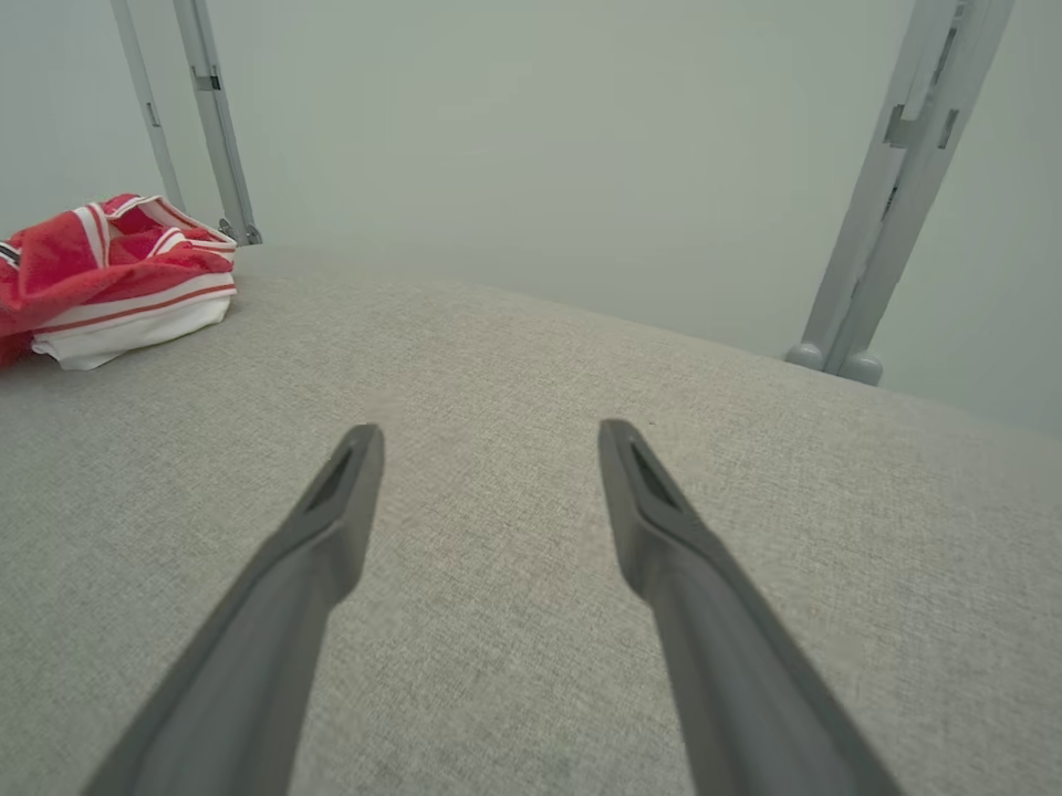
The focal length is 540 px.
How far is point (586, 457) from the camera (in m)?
0.270
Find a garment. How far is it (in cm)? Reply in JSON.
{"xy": [52, 287], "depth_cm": 30.2}
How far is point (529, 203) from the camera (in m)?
0.753
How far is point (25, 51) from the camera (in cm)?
67.8
